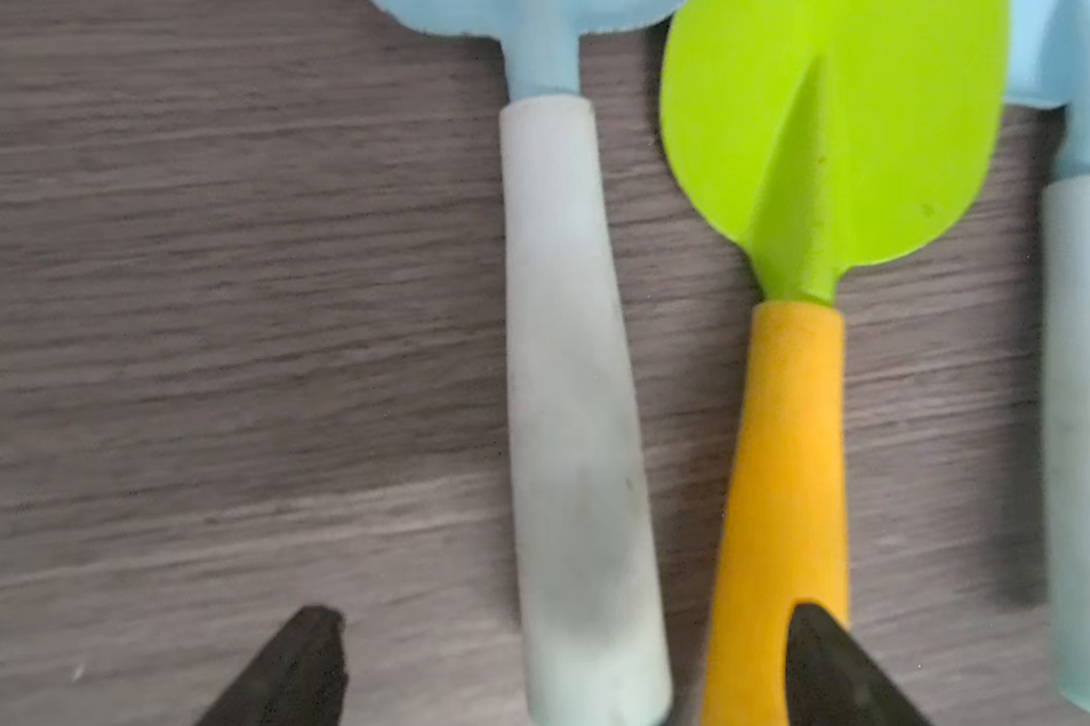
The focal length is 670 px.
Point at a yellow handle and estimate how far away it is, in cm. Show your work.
Location: (786, 530)
Edges: (714, 594), (848, 608)
Size in pixels = sqrt((848 - 714)^2 + (608 - 594)^2) = 135 px
Real size: about 2.2 cm
Depth = focal length * real size / size in pixels = 670 * 2.2 / 135 = 10.9 cm
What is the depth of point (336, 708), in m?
0.097
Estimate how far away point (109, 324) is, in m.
0.116
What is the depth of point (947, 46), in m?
0.136
